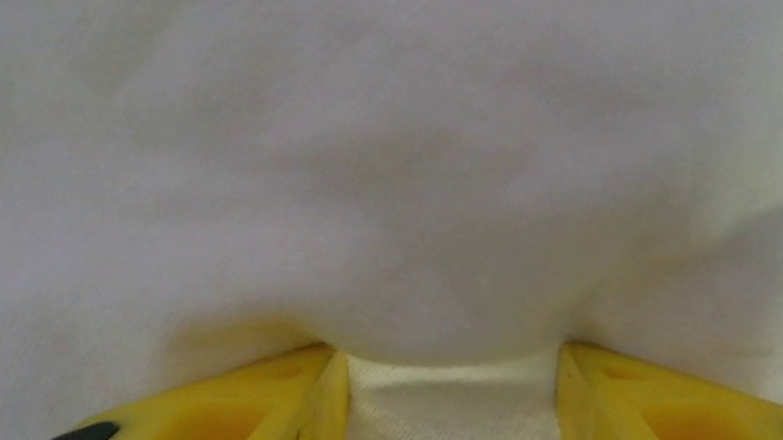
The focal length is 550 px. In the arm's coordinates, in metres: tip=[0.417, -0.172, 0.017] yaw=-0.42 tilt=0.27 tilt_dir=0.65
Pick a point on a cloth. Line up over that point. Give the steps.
Cloth: pixel (450, 103)
Going straight down, the gripper lands at: (452, 336)
Error right in the picture: about 0.000 m
Error up in the picture: about 0.040 m
Picture right, in the arm's axes = (cos(yaw), sin(yaw)) = (cos(-0.42), sin(-0.42)) = (0.913, -0.408)
Picture up, in the arm's axes = (-sin(yaw), cos(yaw)) = (0.408, 0.913)
Move = error right * picture right + error up * picture up = 0.000 * (0.913, -0.408) + 0.040 * (0.408, 0.913) = (0.016, 0.037) m
New position = tip + move = (0.417, -0.172) + (0.016, 0.037) = (0.433, -0.135) m
Distance to move = sqrt(0.016^2 + 0.037^2) = 0.040 m
Already lined up (within 0.02 m)? 0.040 >= 0.02, so no
